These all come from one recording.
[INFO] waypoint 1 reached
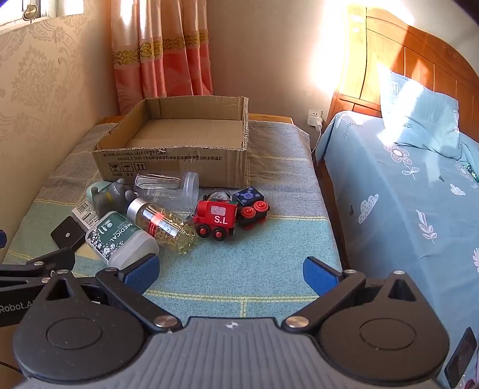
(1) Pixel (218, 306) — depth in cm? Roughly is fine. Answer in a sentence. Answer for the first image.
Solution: I'd estimate 23 centimeters.
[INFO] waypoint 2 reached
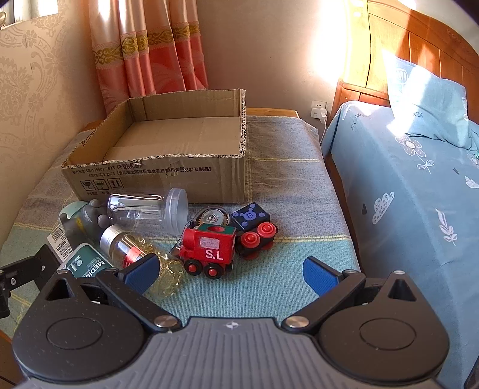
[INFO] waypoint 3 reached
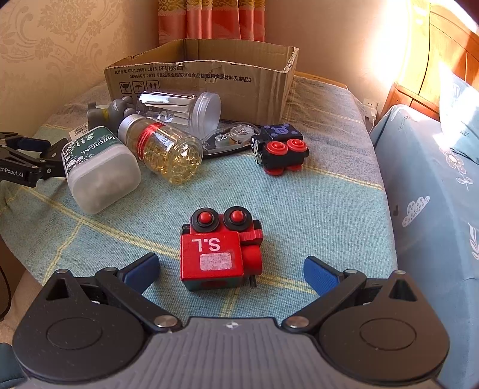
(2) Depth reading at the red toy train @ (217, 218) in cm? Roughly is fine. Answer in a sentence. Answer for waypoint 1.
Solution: The camera is 27 centimeters from the red toy train @ (217, 218).
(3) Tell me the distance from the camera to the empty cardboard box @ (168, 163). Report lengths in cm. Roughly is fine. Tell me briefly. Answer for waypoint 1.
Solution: Somewhere near 32 centimeters.
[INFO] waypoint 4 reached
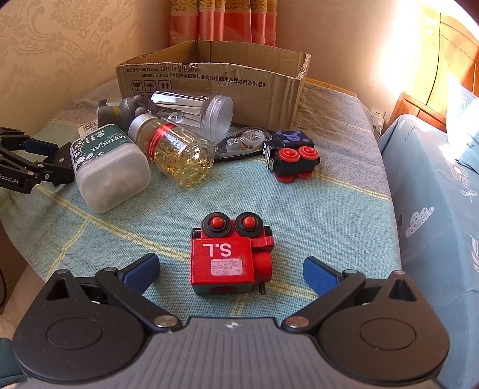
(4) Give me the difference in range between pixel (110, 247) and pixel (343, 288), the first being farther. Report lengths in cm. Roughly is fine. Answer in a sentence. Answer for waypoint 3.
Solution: The gap is 8 centimeters.
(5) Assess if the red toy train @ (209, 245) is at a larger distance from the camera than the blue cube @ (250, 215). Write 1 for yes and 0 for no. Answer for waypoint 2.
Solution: 0
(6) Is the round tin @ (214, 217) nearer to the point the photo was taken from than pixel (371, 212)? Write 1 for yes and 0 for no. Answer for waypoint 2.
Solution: 1
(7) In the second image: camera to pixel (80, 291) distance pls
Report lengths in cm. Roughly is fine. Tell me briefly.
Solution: Roughly 6 centimeters from the viewpoint.
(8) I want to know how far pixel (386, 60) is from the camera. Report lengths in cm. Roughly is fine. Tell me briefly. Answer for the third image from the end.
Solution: Estimated at 67 centimeters.
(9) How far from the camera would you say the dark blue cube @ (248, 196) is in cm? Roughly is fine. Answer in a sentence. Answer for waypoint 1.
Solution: The dark blue cube @ (248, 196) sits about 32 centimeters away.
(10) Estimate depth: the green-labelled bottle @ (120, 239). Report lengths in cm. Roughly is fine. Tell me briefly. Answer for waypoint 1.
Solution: 24 centimeters or so.
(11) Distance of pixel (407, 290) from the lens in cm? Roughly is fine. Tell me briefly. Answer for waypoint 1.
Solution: Close to 6 centimeters.
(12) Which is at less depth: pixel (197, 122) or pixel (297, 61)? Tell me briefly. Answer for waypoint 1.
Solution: Pixel (197, 122).
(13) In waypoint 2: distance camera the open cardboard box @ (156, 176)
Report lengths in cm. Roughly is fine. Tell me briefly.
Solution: Roughly 25 centimeters from the viewpoint.
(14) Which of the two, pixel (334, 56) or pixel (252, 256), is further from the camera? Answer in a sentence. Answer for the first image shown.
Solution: Pixel (334, 56) is further away.
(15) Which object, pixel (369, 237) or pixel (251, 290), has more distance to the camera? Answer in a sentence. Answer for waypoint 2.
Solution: It's pixel (369, 237).
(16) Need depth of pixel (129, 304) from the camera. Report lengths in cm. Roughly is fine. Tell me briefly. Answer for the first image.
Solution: Close to 6 centimeters.
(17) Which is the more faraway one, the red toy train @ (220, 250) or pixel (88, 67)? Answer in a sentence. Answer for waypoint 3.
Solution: Pixel (88, 67), it's more distant.
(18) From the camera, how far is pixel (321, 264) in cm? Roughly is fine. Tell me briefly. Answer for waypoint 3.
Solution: Looks like 11 centimeters.
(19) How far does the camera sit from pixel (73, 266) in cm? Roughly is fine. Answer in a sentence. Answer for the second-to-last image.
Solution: That's 14 centimeters.
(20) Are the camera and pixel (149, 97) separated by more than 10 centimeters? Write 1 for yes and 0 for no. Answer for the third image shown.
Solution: 1
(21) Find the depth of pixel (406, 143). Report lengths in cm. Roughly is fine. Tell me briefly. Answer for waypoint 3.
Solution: Roughly 60 centimeters from the viewpoint.
